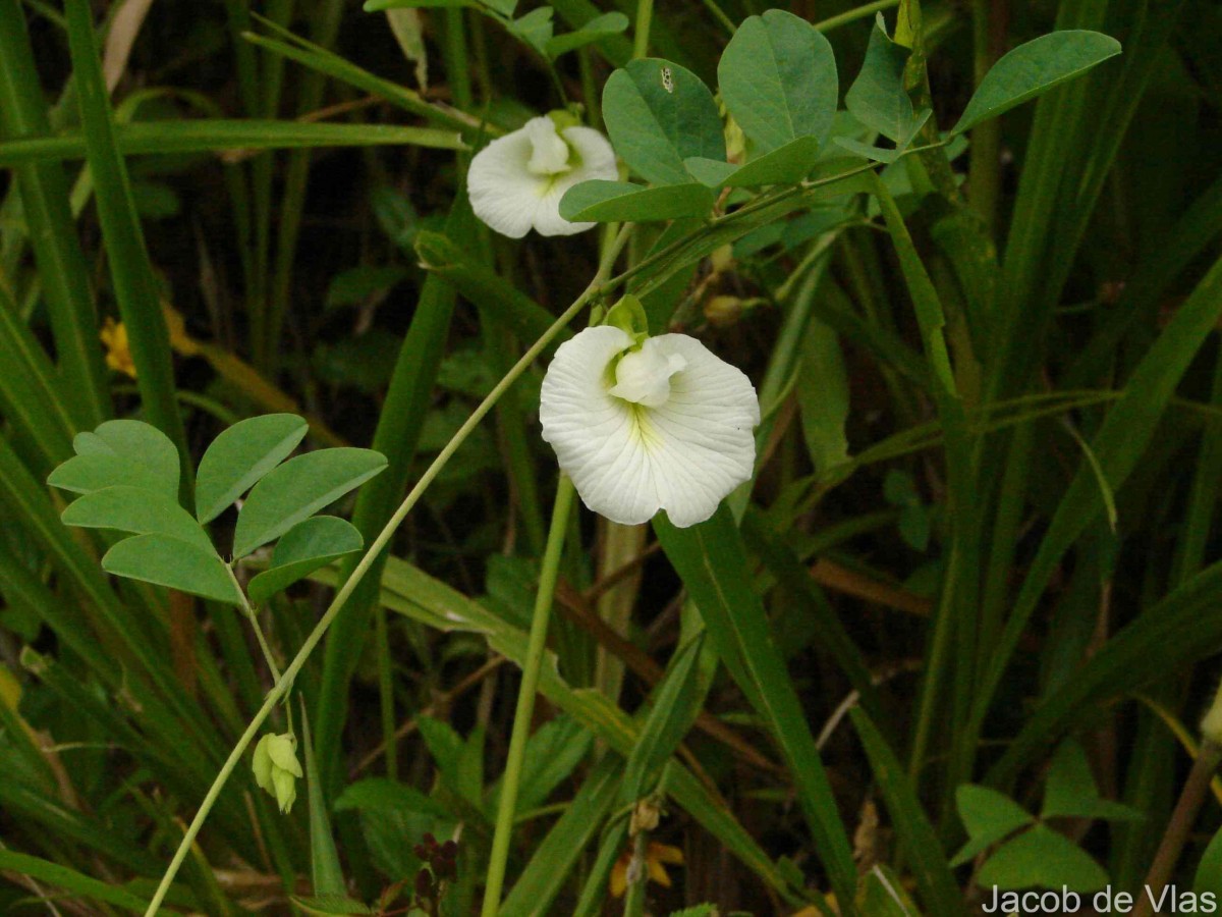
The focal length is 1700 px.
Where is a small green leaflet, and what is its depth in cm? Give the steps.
Pixel: (1035, 72)
Edge pixels: (951, 128), (1110, 36)
Span in the image = √((1110 - 951)² + (128 - 36)²) = 184 px
Real span ≈ 3.4 cm
Distance = focal length × real span / span in the image = 1700 × 3.4 / 184 = 31.4 cm
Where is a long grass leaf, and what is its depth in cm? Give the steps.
Pixel: (387, 488)
Edge pixels: (324, 787), (460, 200)
Span in the image = √((460 - 324)² + (787 - 200)²) = 603 px
Real span ≈ 14.2 cm
Distance = focal length × real span / span in the image = 1700 × 14.2 / 603 = 40.0 cm
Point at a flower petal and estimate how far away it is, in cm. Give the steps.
Pixel: (649, 436)
Edge pixels: (542, 397), (754, 461)
Span in the image = √((754 - 542)² + (461 - 397)²) = 221 px
Real span ≈ 4.1 cm
Distance = focal length × real span / span in the image = 1700 × 4.1 / 221 = 31.5 cm
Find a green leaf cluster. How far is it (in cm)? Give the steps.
Pixel: (225, 476)
Edge pixels: (47, 481), (377, 473)
Span in the image = √((377 - 47)² + (481 - 473)²) = 330 px
Real span ≈ 6.3 cm
Distance = focal length × real span / span in the image = 1700 × 6.3 / 330 = 32.5 cm
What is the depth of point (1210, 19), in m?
0.48
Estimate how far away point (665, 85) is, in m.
0.33
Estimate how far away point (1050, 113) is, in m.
0.41
